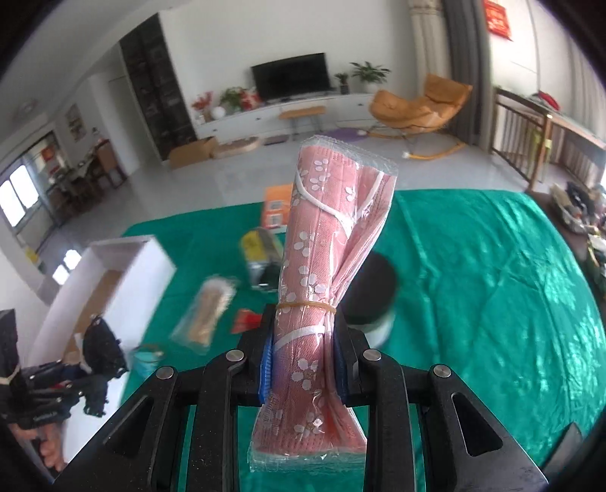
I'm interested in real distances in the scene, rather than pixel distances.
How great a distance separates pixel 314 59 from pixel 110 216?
3170 millimetres

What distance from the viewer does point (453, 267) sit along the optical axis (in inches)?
13.48

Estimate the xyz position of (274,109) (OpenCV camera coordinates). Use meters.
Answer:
(-0.296, -1.668, 2.349)

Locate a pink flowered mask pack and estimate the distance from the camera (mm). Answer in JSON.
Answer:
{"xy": [325, 265], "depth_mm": 106}

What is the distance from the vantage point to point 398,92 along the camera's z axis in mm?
2082

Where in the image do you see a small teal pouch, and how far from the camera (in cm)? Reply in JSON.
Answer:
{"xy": [146, 360], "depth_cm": 30.1}

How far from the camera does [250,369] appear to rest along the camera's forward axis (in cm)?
7.3

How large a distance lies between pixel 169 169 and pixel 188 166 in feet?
1.32

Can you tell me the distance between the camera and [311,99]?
2.23 metres

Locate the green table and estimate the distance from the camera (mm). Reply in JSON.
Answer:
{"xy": [492, 302], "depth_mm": 277}

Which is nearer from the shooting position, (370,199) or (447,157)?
(370,199)

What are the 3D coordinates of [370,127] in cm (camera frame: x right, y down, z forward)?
(74.5, -130.7, 210.8)

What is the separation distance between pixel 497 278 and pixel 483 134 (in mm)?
2282

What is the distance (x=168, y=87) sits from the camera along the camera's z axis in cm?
221.6

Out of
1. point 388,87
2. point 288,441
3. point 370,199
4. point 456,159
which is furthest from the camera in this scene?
point 388,87

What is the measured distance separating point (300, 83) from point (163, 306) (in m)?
2.76

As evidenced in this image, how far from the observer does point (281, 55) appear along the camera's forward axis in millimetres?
1982

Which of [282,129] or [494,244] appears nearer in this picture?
[494,244]

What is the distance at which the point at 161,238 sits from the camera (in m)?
0.58

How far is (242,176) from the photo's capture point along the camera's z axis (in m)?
2.04
